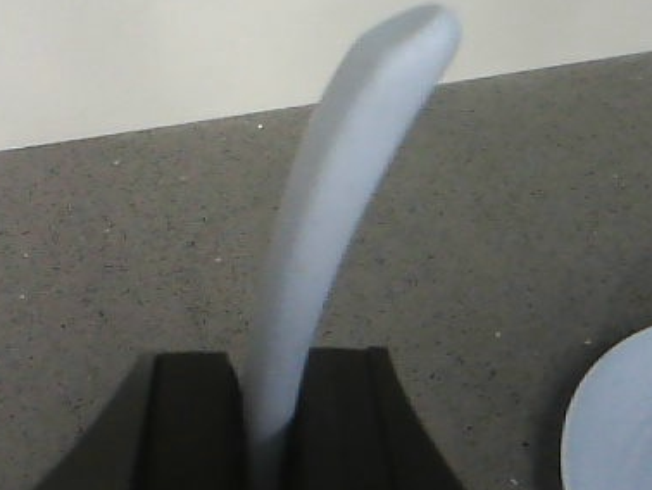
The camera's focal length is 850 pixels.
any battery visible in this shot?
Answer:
no, none visible
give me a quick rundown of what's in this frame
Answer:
Two dark gripper fingers at the bottom have a long, pale blue-white piece with a rounded end between them. Behind it is a speckled grey-brown surface with a whitish area along the top. Part of a pale, round-edged object shows at the right edge.
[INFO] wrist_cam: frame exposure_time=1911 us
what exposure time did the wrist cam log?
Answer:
1911 us
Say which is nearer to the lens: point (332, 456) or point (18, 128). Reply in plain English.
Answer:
I'd say point (332, 456).
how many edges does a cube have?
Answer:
12
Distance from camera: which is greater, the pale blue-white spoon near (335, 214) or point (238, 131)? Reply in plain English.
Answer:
Point (238, 131) is the more distant one.
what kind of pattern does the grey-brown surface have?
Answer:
fine light and dark speckles
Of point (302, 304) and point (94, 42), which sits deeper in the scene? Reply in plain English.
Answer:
My answer is point (94, 42).
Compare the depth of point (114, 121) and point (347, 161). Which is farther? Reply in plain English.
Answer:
My answer is point (114, 121).
